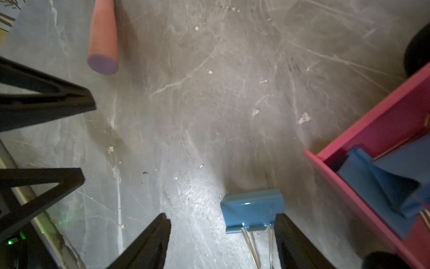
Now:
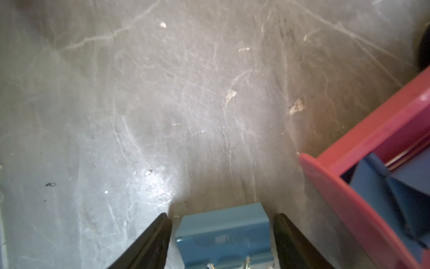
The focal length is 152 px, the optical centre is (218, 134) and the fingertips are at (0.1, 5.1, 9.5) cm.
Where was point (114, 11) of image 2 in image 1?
[182, 68]
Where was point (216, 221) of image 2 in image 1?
[247, 198]
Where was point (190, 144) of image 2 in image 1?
[228, 147]
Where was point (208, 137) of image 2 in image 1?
[240, 142]
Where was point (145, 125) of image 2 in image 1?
[199, 135]
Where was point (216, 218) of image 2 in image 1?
[247, 196]
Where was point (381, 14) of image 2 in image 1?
[371, 44]
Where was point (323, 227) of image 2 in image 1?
[333, 211]
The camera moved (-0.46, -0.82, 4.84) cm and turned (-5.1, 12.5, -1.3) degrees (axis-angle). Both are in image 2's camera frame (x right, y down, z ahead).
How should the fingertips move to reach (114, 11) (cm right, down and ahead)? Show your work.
Same point in image 1: (182, 68)
Lens distortion: small
With the camera's turn undone = (182, 68) rotated by (5.1, -12.5, 1.3) degrees = (144, 44)
Disparity in y = 44 − 11 = 33 px
Pixels from centre = 44 − 134 = -90 px
Depth = (focal length × move down − pixels from centre × move ahead) ÷ disparity = (152 × (-0.82) − (-90) × 4.84) ÷ 33 = (-124.64 − (-435.6)) ÷ 33 = 310.96 ÷ 33 = 9.4 cm
Right of the camera ≈ -6.5 cm
Down from the camera ≈ -7.2 cm
From the fingertips = (right, down, depth) − fingertips = (-6.5, -7.2, 9.4) − (0.1, 5.1, 9.5) = (-6.6, -12.3, -0.1) cm
Between the fingers? no
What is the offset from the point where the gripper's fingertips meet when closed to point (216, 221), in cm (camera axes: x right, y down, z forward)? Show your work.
Same point in image 1: (247, 198)
Lens distortion: small
With the camera's turn undone = (247, 198) rotated by (5.1, -12.5, 1.3) degrees = (212, 182)
Disparity in y = 182 − 221 = -39 px
Pixels from centre = 182 − 134 = 48 px
Depth = (focal length × move down − pixels from centre × move ahead) ÷ disparity = (152 × (-0.82) − 48 × 4.84) ÷ (-39) = (-124.64 − 232.32) ÷ (-39) = -356.96 ÷ (-39) = 9.2 cm
Right of the camera ≈ -0.1 cm
Down from the camera ≈ 4.9 cm
From the fingertips = (right, down, depth) − fingertips = (-0.1, 4.9, 9.2) − (0.1, 5.1, 9.5) = (-0.2, -0.2, -0.3) cm
Between the fingers? yes
